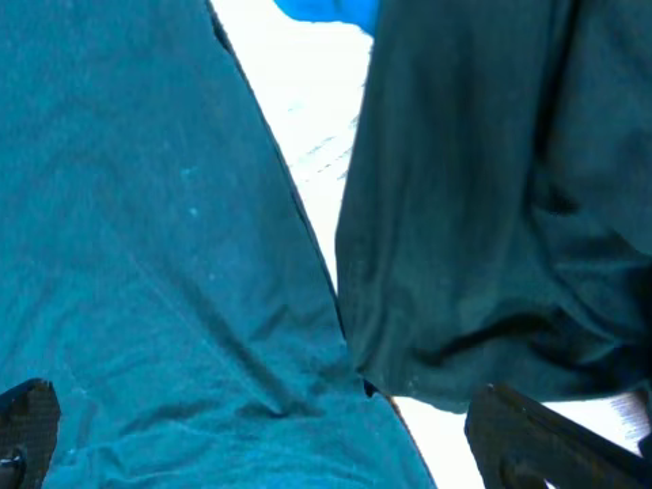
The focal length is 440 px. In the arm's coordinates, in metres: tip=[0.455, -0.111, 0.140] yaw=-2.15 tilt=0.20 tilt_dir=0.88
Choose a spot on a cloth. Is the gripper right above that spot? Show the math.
Cloth: at (74, 249)
Going straight down, the gripper lands at: (319, 200)
Gap right in the image: about -0.151 m
Gap up in the image: about -0.044 m
Image right, in the arm's axes = (cos(yaw), sin(yaw)) = (cos(-2.15), sin(-2.15)) = (-0.547, -0.837)
Image up, in the arm's axes = (-sin(yaw), cos(yaw)) = (0.837, -0.547)
Move = gap right * image right + gap up * image up = -0.151 * (-0.547, -0.837) + (-0.044) * (0.837, -0.547) = (0.046, 0.150) m
New position = tip + move = (0.455, -0.111) + (0.046, 0.150) = (0.501, 0.039) m
Distance to move = sqrt(0.046^2 + 0.150^2) = 0.157 m
Lined up (within 0.02 m)? 0.157 >= 0.02, so no
